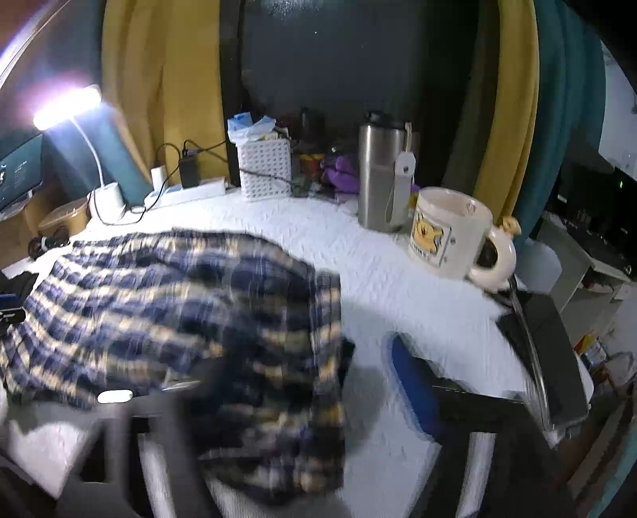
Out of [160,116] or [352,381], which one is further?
[160,116]

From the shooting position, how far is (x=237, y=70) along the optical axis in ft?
1.162

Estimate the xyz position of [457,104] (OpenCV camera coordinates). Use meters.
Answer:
(0.368, -0.442, 0.446)

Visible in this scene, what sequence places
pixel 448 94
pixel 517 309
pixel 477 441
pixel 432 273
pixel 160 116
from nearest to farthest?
pixel 477 441 < pixel 517 309 < pixel 432 273 < pixel 160 116 < pixel 448 94

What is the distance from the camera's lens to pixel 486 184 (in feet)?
1.523

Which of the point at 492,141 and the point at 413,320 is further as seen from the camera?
the point at 492,141

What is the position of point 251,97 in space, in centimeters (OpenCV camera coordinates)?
(-13.9, -37.7, 41.1)

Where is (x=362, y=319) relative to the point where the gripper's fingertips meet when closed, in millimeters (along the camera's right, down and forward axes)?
(41, 5, 94)

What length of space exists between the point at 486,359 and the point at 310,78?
581mm

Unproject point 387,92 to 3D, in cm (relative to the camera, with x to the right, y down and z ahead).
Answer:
(16.6, -42.6, 44.1)

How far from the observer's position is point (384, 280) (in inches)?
10.43

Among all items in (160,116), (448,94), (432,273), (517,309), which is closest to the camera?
(517,309)

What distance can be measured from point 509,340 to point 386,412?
6.03 inches

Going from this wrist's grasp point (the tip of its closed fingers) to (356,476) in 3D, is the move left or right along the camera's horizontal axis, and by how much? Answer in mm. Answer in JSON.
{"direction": "right", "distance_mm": 25}

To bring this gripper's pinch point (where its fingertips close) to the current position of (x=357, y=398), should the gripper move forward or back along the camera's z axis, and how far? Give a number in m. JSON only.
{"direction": "forward", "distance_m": 0.032}

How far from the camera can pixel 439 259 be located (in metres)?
0.258

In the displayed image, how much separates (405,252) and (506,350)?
18.1 cm

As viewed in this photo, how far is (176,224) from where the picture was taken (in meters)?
0.383

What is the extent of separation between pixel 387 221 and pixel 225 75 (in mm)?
421

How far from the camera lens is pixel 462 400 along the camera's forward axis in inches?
2.43

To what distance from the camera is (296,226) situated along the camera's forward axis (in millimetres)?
363

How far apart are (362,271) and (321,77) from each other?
17.68 inches

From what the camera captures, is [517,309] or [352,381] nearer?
[352,381]

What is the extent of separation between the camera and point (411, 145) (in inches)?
9.91

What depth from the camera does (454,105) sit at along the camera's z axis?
1.477ft

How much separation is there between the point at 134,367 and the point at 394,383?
0.198m

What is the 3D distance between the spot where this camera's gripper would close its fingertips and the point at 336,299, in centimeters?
5.4
